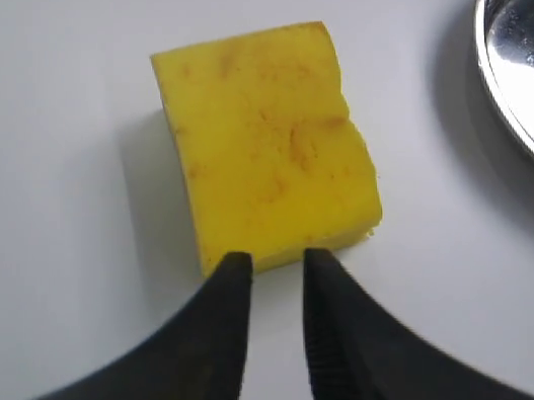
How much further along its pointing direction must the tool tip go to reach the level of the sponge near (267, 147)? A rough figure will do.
~15 cm
